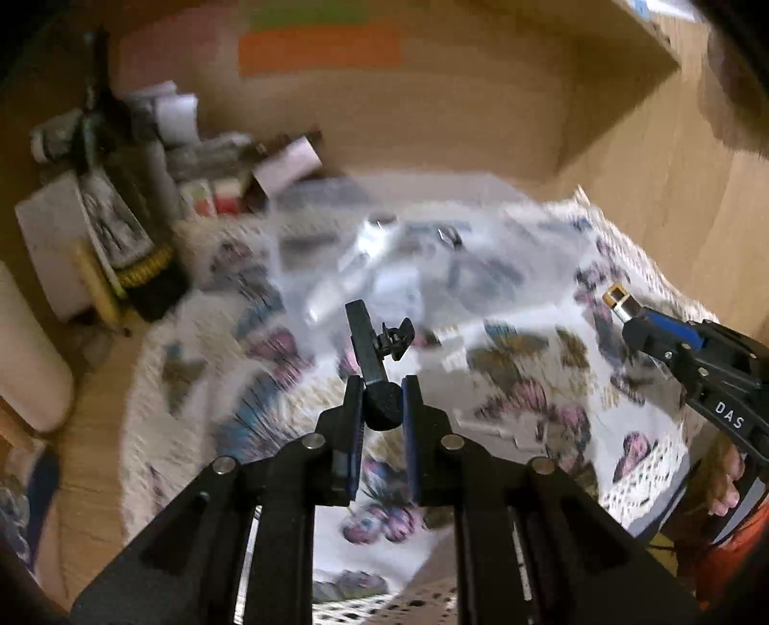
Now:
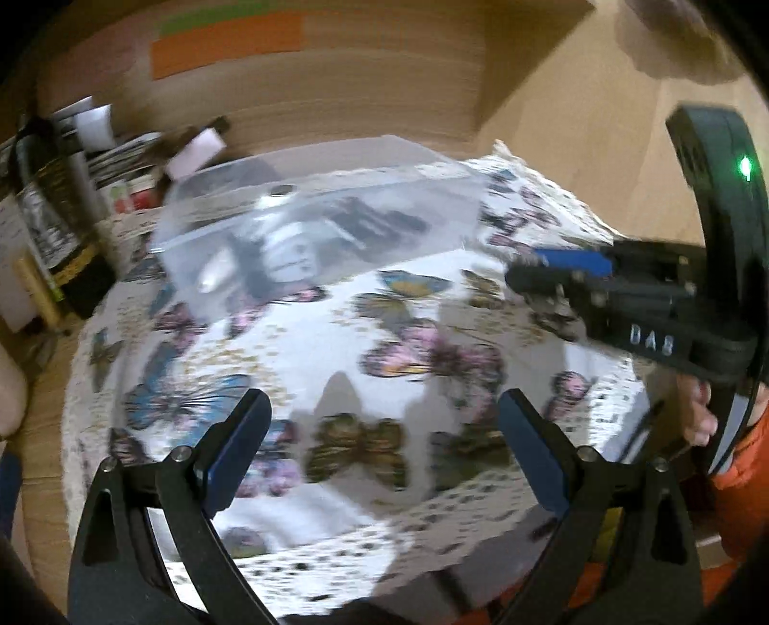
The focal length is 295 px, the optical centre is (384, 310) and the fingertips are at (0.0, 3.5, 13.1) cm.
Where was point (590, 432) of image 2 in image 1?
[648, 488]
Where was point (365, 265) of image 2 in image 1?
[469, 314]
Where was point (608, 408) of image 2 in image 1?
[664, 467]
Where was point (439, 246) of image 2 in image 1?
[533, 300]
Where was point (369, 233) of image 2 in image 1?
[471, 279]
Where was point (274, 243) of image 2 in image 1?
[380, 280]
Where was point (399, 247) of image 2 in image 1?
[498, 298]
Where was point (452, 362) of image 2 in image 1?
[549, 422]
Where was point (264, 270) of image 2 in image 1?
[370, 307]
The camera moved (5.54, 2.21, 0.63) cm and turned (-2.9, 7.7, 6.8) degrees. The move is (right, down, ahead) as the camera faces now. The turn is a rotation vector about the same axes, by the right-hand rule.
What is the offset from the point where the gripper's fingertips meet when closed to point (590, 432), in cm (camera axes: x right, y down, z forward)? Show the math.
In image 1: (648, 488)
Lens distortion: too large to triangulate
Estimated depth ≈ 13.8 cm
Right of the camera ≈ 12.7 cm
Down from the camera ≈ 7.5 cm
From the fingertips = (right, down, depth) − fingertips = (12.7, 7.5, 13.8) − (0.0, 3.5, 13.1) = (12.7, 4.0, 0.7) cm
Between the fingers? no
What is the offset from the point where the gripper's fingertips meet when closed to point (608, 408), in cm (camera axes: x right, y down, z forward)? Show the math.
In image 1: (664, 467)
Lens distortion: too large to triangulate
Estimated depth ≈ 14.5 cm
Right of the camera ≈ 14.7 cm
Down from the camera ≈ 6.5 cm
From the fingertips = (right, down, depth) − fingertips = (14.7, 6.5, 14.5) − (0.0, 3.5, 13.1) = (14.7, 3.0, 1.4) cm
Between the fingers? no
